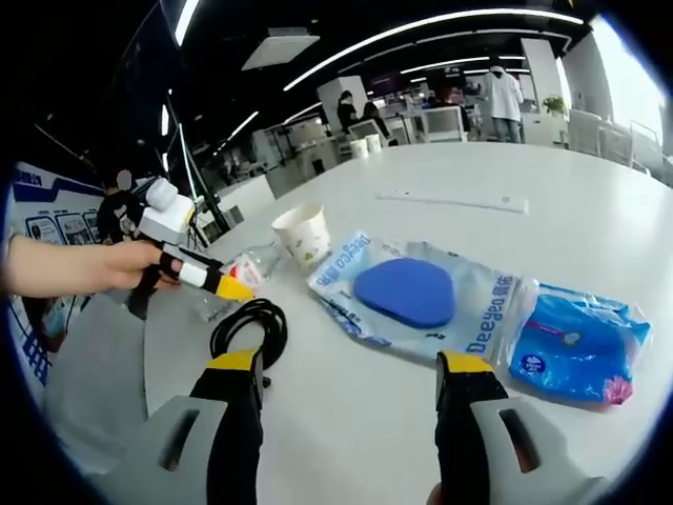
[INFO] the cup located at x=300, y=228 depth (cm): 25
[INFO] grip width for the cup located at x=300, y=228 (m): 0.06
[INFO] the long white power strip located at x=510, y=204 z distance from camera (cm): 28
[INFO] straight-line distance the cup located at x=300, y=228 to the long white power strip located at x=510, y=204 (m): 0.32
